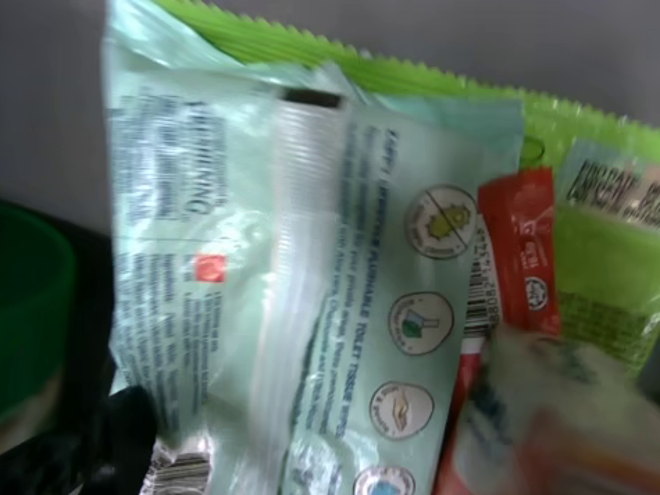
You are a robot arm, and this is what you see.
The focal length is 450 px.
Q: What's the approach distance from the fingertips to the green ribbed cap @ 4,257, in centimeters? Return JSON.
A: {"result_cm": 2.0}
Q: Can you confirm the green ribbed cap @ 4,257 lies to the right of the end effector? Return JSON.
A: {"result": false}
